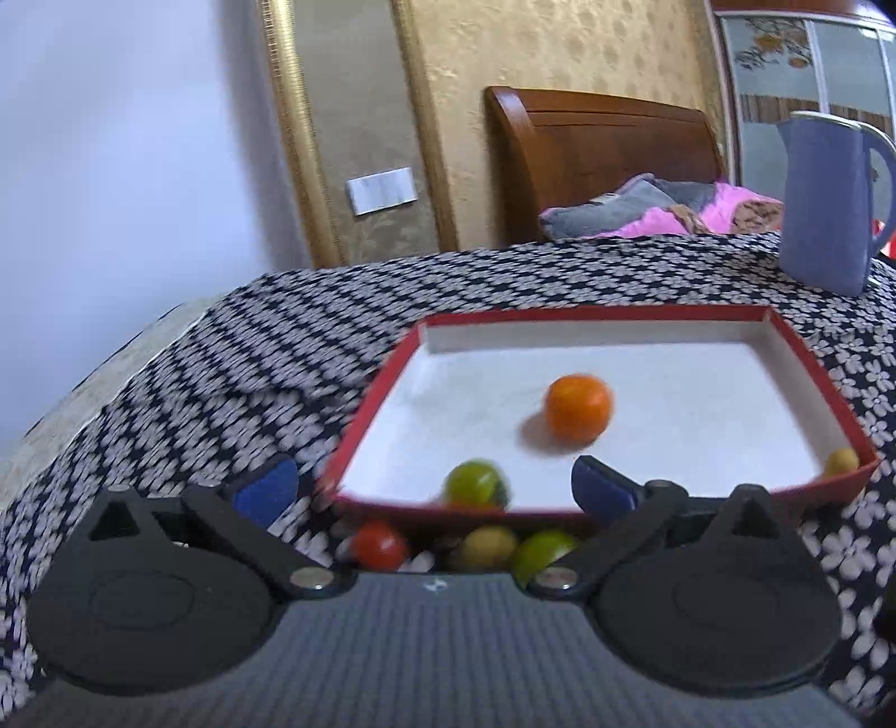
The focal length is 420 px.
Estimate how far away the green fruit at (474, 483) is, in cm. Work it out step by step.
Real span ≈ 3.0 cm
Opposite edges: (445, 482), (505, 485)
Span in pixels = sqrt((505 - 445)^2 + (485 - 482)^2) = 60 px
Depth = focal length * real span / span in pixels = 420 * 3.0 / 60 = 21.0 cm
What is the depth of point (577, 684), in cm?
3.8
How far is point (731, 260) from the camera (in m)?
0.473
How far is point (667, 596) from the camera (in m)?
0.050
